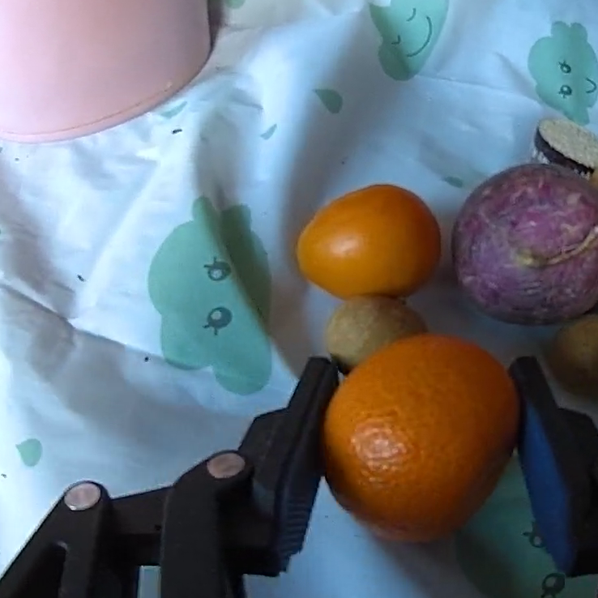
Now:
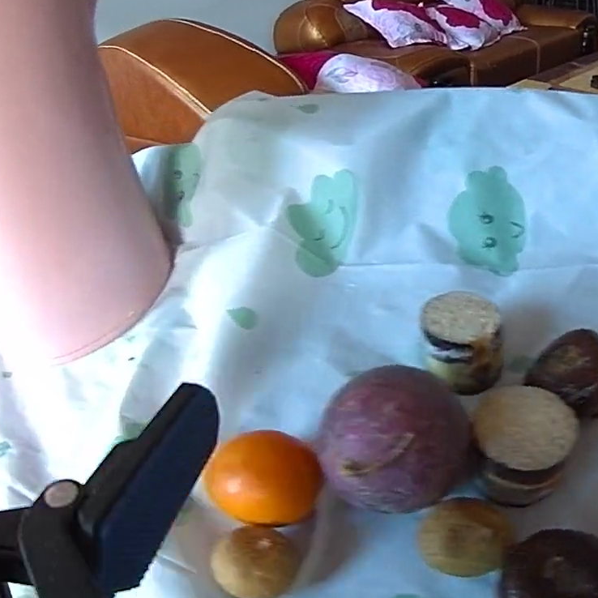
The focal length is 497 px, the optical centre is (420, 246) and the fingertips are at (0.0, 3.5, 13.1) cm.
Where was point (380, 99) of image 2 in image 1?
out of view
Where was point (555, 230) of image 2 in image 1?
out of view
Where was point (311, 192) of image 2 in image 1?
out of view
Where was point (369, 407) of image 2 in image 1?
[551, 196]
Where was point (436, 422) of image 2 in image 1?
out of view
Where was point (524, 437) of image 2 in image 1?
out of view
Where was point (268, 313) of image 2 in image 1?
[351, 102]
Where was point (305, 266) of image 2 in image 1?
[386, 65]
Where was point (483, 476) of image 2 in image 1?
out of view
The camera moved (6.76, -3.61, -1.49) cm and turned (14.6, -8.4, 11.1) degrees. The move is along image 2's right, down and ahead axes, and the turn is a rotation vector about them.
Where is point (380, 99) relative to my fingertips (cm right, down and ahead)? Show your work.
Same point in image 1: out of view, so can't triangulate
Depth by eye ~ 31.5 cm
Right of the camera ~ -2.7 cm
Down from the camera ~ -9.7 cm
From the fingertips = (right, down, depth) - fingertips = (-2.7, -9.7, 31.5) - (0.0, 3.5, 13.1) = (-2.7, -13.2, 18.4) cm
If I closed now, would that point be between the fingertips? no
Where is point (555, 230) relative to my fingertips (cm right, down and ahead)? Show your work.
Same point in image 1: out of view, so can't triangulate
Depth by eye ~ 27.3 cm
Right of the camera ~ 7.6 cm
Down from the camera ~ -0.9 cm
From the fingertips = (right, down, depth) - fingertips = (7.6, -0.9, 27.3) - (0.0, 3.5, 13.1) = (7.6, -4.4, 14.2) cm
If I closed now, would that point be between the fingertips? no
